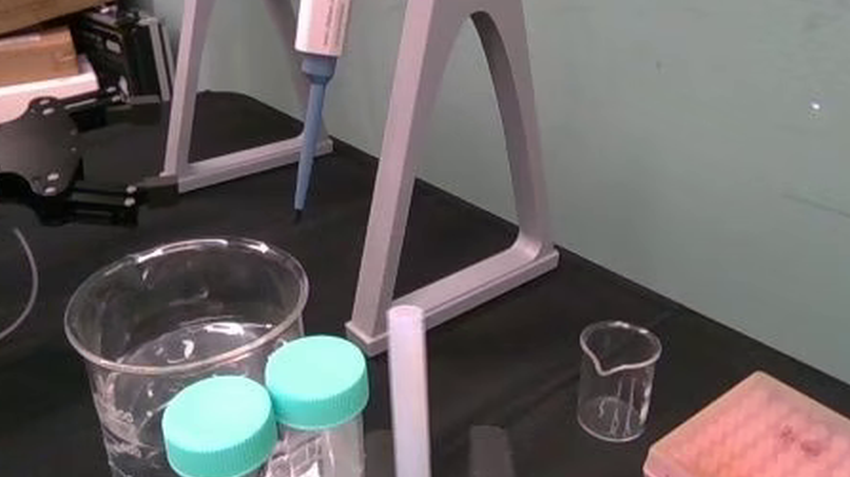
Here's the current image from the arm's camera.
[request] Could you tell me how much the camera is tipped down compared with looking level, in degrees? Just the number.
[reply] 30
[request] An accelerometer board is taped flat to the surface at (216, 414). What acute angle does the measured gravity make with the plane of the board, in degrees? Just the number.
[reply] 90
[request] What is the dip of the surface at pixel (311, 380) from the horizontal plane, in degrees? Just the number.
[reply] 1
